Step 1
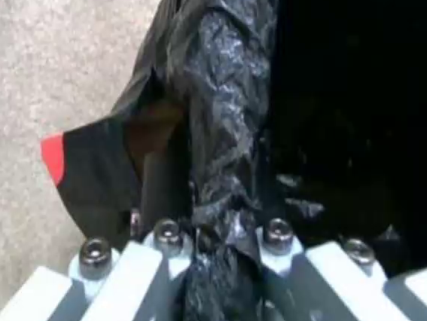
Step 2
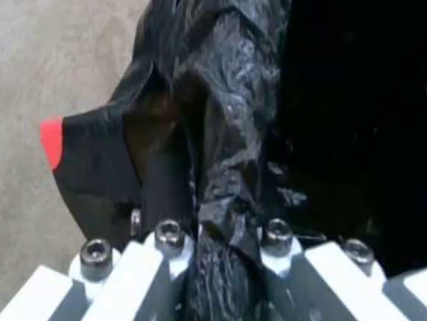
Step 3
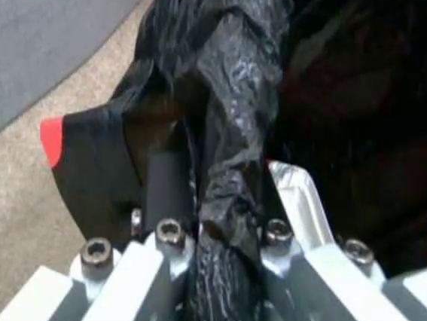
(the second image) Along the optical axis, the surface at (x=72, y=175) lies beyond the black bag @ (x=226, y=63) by 6.5 centimeters.
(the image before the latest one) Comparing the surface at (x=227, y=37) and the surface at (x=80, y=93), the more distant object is the surface at (x=80, y=93).
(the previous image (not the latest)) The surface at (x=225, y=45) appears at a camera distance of 10.9 centimeters.
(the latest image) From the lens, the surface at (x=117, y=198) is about 16.0 centimeters away.
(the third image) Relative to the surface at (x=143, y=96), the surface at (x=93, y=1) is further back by 40.4 centimeters.
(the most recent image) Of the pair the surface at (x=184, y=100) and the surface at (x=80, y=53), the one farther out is the surface at (x=80, y=53).
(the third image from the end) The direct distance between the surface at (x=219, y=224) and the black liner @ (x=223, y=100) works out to 2.6 centimeters.
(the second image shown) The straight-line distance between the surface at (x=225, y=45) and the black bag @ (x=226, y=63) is 0.5 centimeters.
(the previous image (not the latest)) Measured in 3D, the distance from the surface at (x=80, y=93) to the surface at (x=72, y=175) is 34.3 centimeters.
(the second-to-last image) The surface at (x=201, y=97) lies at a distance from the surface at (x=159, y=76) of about 3.3 centimeters.
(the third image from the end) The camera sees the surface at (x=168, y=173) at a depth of 11.3 centimeters.
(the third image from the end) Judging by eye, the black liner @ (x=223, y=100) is 10.2 centimeters from the camera.
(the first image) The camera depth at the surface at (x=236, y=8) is 10.9 centimeters.
